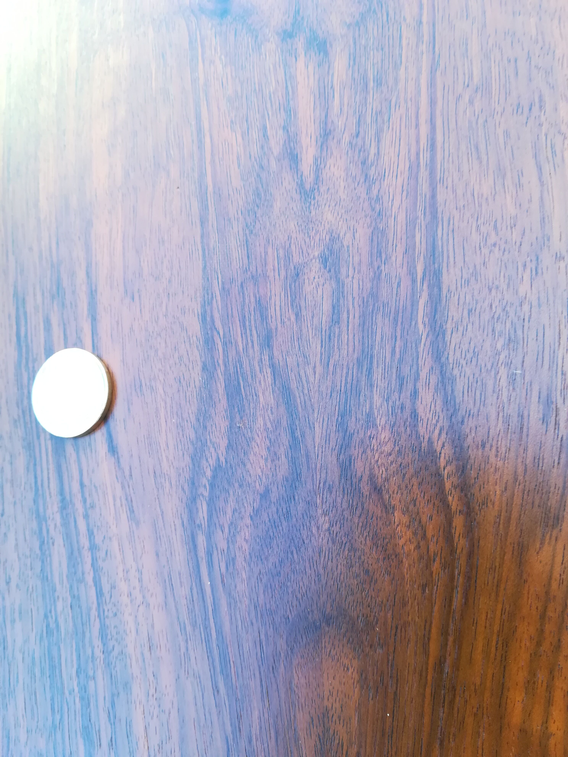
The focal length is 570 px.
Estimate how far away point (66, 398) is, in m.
0.149
